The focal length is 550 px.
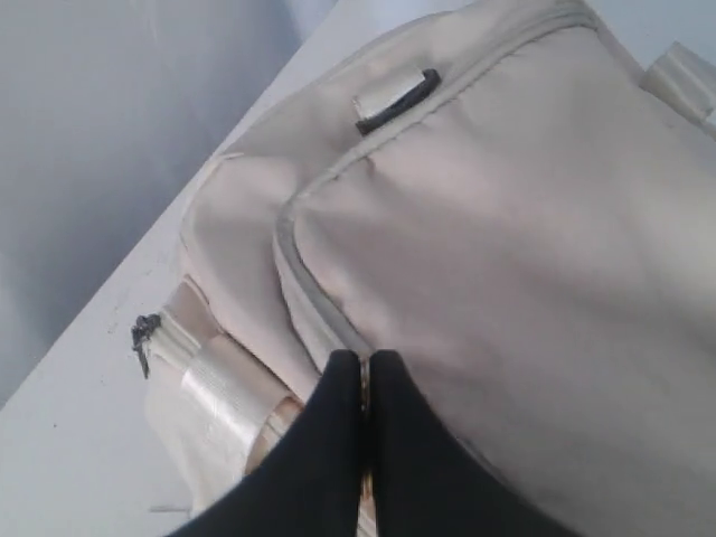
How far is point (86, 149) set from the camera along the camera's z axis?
485 millimetres

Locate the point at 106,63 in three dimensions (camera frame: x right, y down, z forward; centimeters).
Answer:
(-21.8, -15.7, 48.6)

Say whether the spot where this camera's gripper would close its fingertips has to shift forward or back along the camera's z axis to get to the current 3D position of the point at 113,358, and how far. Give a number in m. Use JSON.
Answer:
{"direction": "forward", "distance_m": 0.304}

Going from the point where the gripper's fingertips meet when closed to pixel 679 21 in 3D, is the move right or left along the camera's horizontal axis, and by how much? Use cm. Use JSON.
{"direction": "right", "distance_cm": 30.6}

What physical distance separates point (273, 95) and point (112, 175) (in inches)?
8.58

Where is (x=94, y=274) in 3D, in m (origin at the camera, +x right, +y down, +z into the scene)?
(-0.244, 0.029, 0.518)

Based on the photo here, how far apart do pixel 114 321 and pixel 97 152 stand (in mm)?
156

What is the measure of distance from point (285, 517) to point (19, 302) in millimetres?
479

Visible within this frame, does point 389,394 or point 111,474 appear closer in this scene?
point 389,394

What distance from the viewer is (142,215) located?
0.557 m

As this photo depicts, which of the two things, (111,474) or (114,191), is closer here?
(111,474)

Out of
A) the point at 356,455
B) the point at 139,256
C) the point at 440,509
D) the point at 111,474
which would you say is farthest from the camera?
the point at 139,256

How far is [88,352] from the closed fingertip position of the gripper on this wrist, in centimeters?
38.3

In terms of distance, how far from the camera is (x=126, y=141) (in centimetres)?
52.3

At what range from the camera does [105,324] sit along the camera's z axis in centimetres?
45.0

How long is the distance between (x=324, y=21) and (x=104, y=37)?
0.332m

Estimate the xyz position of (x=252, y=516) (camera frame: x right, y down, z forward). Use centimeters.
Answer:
(-1.2, 3.1, 6.3)

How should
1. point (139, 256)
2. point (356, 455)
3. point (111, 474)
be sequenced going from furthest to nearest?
point (139, 256), point (111, 474), point (356, 455)

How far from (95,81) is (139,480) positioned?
0.329 metres

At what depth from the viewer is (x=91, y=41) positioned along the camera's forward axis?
468 mm

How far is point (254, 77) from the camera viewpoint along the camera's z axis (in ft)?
2.233

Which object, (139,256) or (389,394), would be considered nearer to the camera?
(389,394)

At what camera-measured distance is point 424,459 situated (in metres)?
0.076

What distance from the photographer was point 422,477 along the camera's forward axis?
0.072m

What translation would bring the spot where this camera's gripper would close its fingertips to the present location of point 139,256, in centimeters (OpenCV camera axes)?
(-19.6, -2.0, 37.5)

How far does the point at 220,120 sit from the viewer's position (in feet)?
2.097

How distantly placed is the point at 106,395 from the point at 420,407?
14.74 inches
